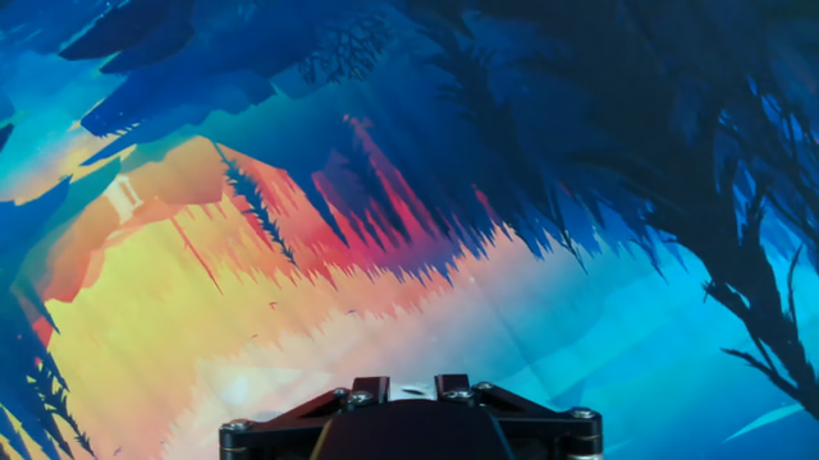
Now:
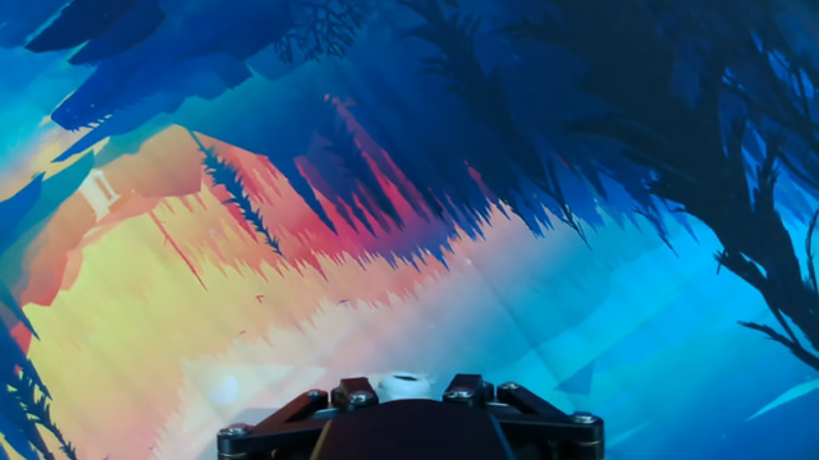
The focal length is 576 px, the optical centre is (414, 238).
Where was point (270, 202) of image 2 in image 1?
[287, 214]
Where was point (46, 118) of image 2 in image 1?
[76, 123]
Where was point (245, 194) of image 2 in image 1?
[263, 206]
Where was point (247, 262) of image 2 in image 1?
[262, 270]
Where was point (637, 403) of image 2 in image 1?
[623, 419]
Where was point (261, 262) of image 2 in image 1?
[276, 271]
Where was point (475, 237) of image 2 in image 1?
[479, 256]
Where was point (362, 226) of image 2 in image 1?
[373, 241]
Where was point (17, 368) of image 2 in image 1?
[37, 360]
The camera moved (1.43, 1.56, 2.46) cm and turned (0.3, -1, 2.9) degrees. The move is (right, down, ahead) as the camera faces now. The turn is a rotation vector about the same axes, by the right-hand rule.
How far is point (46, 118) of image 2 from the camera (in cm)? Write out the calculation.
Match in image 1: (76, 123)
Lens distortion: small
Without the rotation = (76, 123) rotated by (-0.3, 1, -2.9) degrees = (84, 144)
Parallax in x = 84 - 46 = 38 px
Pixels from centre = 84 - 414 = -330 px
Depth = (focal length * move right - pixels from centre * move ahead) / parallax = (576 * 1.43 - (-330) * 2.46) / 38 = (823.68 - (-811.8)) / 38 = 1635.48 / 38 = 43.0 cm
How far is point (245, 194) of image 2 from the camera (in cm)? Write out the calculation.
Match in image 1: (263, 206)
Lens distortion: small
Without the rotation = (263, 206) rotated by (-0.3, 1, -2.9) degrees = (272, 217)
Parallax in x = 272 - 245 = 27 px
Pixels from centre = 272 - 414 = -142 px
Depth = (focal length * move right - pixels from centre * move ahead) / parallax = (576 * 1.43 - (-142) * 2.46) / 27 = (823.68 - (-349.32)) / 27 = 1173 / 27 = 43.4 cm
